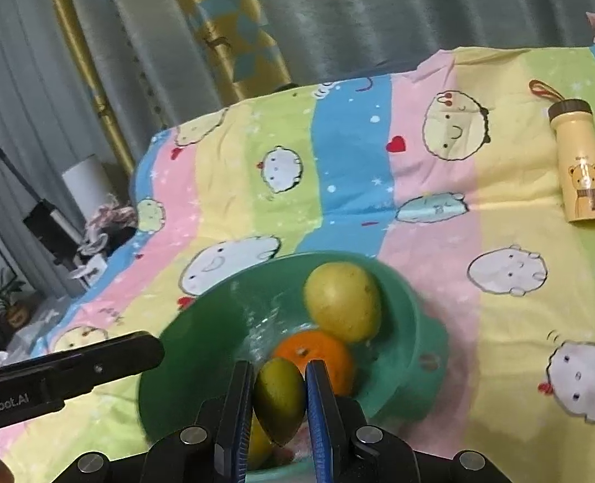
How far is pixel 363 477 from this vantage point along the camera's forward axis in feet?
0.211

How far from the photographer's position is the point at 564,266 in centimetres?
25.7

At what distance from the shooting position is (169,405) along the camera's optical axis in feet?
0.735

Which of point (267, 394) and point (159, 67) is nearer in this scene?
point (267, 394)

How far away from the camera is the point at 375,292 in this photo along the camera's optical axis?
236mm

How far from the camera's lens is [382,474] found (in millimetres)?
60

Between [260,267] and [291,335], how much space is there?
0.075m

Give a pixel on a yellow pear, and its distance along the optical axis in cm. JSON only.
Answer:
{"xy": [343, 302], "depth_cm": 23.2}

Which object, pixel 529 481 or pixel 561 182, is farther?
pixel 561 182

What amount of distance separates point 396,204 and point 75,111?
1.331 metres

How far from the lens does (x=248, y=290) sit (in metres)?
0.307

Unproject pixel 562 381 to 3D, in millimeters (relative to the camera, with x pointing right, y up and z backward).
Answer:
(187, -88, -168)

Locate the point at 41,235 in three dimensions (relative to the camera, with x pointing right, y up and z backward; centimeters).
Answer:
(-107.9, 6.2, -115.3)

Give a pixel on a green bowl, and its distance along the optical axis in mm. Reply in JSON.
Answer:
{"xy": [397, 347], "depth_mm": 229}

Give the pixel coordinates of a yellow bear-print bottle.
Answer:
[583, 171]

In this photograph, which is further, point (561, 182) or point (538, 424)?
point (561, 182)

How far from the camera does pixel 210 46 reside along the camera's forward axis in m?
0.851

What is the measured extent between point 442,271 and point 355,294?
0.446ft

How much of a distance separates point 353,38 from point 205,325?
795 millimetres

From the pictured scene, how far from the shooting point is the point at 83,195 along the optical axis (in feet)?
3.575
